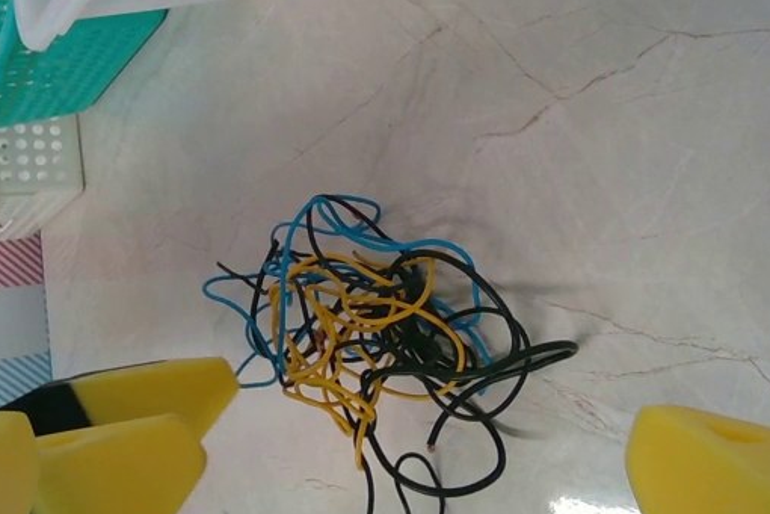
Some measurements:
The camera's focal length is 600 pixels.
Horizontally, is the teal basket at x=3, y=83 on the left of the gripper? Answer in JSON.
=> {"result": true}
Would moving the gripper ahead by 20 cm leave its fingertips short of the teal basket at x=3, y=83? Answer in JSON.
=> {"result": true}
